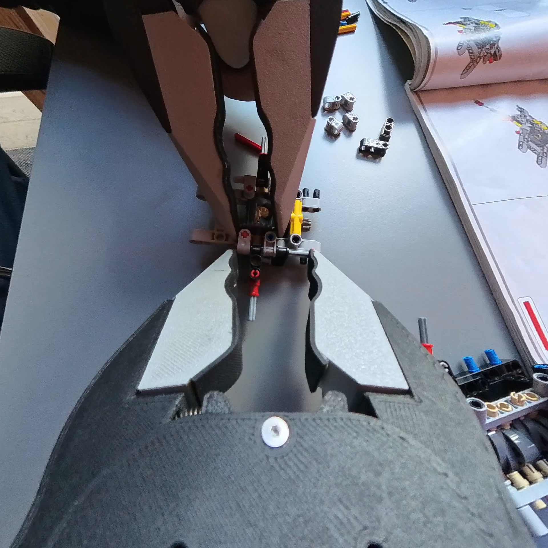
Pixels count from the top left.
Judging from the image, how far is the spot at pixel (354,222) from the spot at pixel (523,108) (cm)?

about 19.9 cm

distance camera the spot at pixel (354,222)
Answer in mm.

about 176 mm

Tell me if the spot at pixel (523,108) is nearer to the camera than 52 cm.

yes

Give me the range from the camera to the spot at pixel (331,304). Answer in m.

about 0.091 m

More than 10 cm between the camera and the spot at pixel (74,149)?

yes

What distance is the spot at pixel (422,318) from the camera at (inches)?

about 5.5 in

